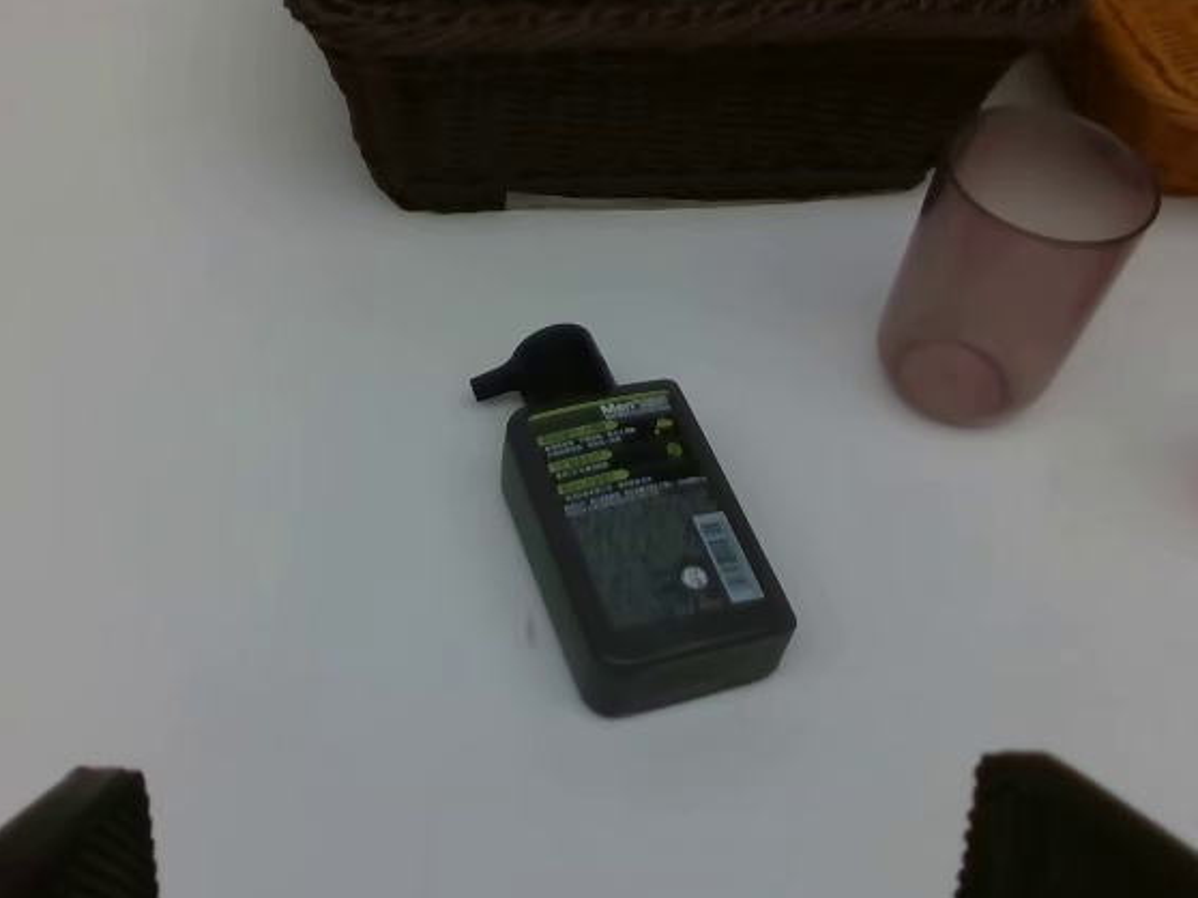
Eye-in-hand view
Q: Viewing this image upside down (turned, not mirrored), which side of the dark green flask is the pink cup on, right or left?
[a] right [b] left
A: [b]
Q: If the photo is flipped horizontally, on which side of the pink cup would the dark green flask appear: left or right?
[a] right [b] left
A: [a]
